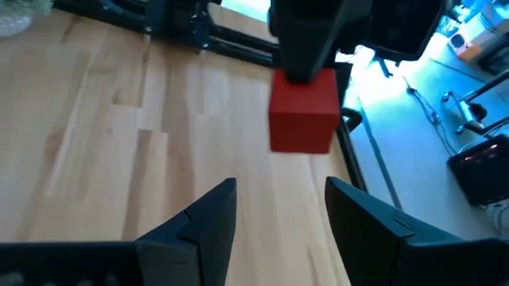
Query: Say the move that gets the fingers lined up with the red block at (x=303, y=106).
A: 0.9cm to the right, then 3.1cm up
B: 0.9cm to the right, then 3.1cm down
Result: A
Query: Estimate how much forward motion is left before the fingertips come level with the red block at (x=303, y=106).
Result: 1.9cm
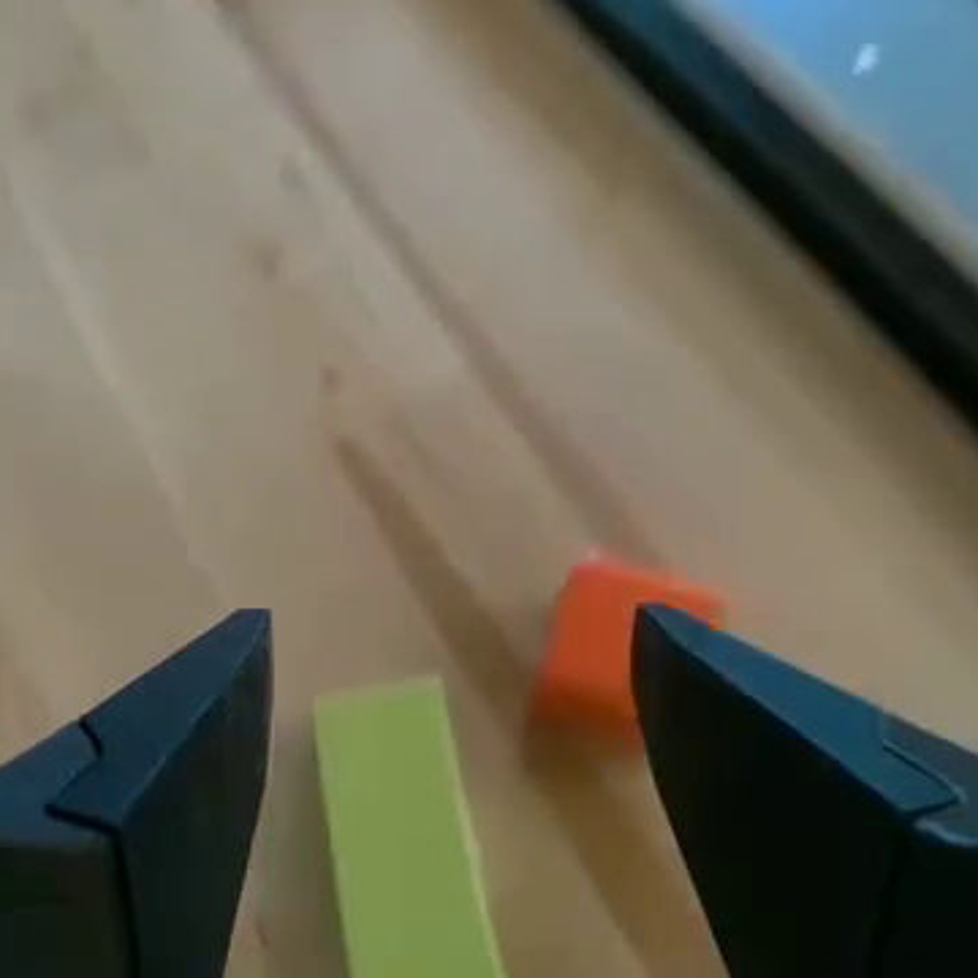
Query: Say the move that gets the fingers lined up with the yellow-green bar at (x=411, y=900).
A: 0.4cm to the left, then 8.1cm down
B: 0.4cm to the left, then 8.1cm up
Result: A
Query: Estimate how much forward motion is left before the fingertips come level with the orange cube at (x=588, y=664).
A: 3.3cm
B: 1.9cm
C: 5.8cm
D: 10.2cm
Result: C
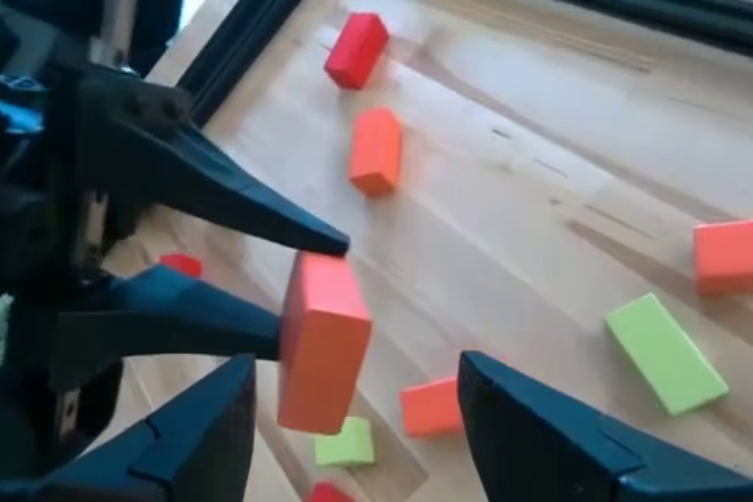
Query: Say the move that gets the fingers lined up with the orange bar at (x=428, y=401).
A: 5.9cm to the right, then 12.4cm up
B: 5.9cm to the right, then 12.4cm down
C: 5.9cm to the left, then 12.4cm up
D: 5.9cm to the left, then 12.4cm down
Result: B
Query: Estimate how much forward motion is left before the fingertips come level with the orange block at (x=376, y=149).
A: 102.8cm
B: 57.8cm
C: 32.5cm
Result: C
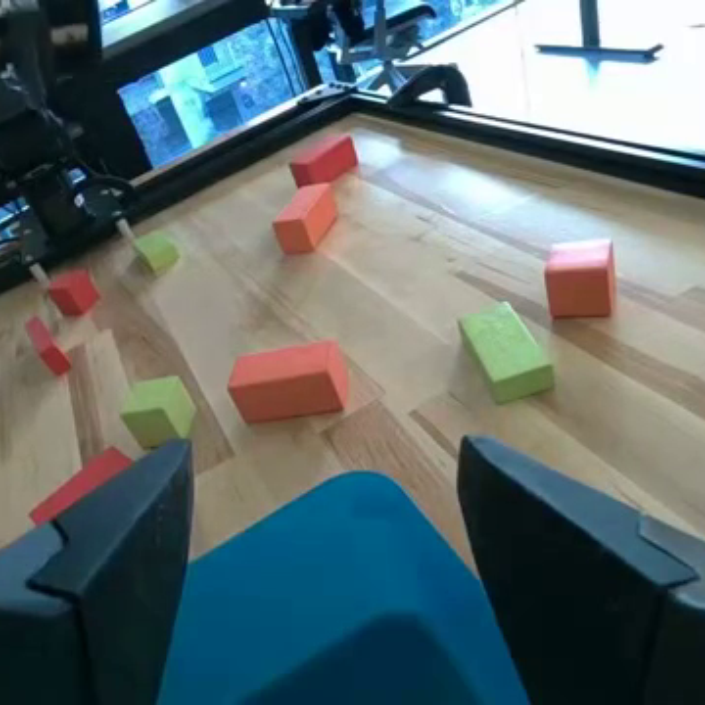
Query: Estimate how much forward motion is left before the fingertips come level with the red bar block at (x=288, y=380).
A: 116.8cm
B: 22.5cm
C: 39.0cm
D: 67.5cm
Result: B
